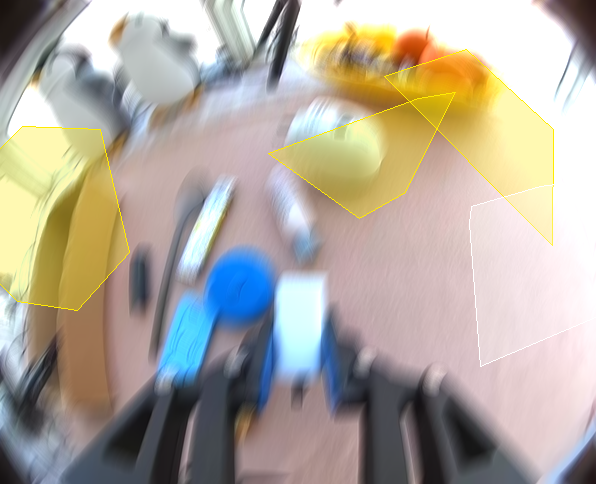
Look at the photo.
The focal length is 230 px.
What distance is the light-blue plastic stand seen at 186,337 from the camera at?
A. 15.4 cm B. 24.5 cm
A.

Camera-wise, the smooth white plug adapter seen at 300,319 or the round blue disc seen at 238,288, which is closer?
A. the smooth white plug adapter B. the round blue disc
A.

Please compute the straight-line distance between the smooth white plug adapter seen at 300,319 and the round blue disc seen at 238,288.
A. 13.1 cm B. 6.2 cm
B.

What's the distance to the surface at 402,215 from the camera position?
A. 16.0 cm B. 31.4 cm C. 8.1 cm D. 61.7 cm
A.

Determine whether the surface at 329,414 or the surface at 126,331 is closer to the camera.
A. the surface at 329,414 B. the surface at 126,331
A.

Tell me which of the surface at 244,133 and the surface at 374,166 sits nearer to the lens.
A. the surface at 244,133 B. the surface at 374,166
B.

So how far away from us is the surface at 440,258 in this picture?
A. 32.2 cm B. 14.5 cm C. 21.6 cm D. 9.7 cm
B.

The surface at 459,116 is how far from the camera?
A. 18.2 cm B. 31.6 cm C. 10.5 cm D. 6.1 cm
A.

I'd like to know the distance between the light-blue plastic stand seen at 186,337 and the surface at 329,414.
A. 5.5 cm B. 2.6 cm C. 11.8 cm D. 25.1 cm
C.

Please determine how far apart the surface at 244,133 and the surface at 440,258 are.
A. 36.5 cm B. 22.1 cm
B.

